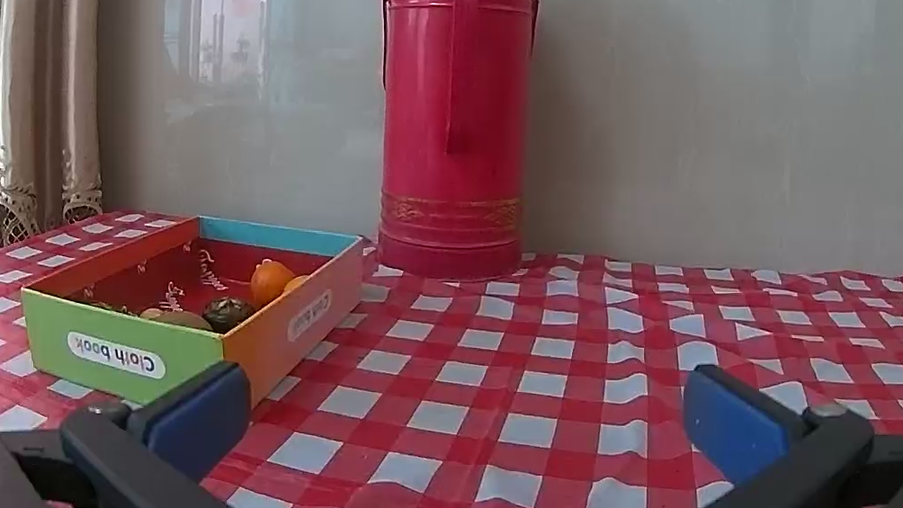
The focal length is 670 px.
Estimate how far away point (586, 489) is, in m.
0.314
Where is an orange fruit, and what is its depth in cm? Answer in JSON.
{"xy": [263, 276], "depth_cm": 51.6}
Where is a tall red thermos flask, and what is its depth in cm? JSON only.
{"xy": [458, 13], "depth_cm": 56.2}
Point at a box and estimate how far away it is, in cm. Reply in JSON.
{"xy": [193, 260], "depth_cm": 58.4}
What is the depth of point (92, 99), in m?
0.825
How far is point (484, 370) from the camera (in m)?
0.453
